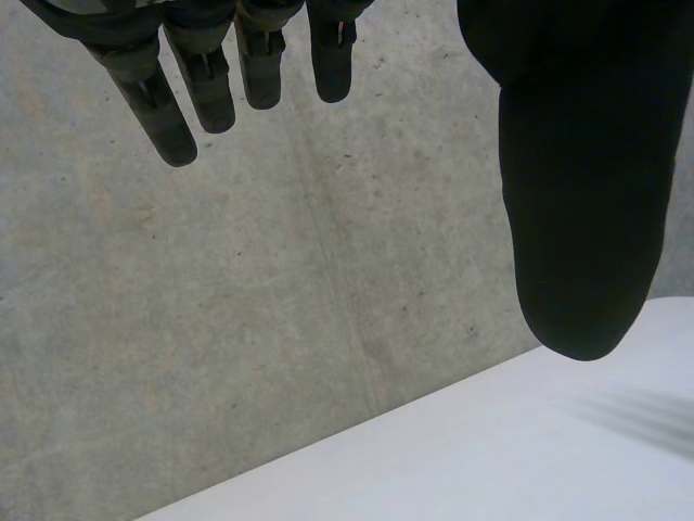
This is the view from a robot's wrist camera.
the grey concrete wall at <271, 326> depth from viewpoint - 65.9 cm
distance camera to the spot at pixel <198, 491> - 61.7 cm
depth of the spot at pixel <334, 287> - 69.1 cm
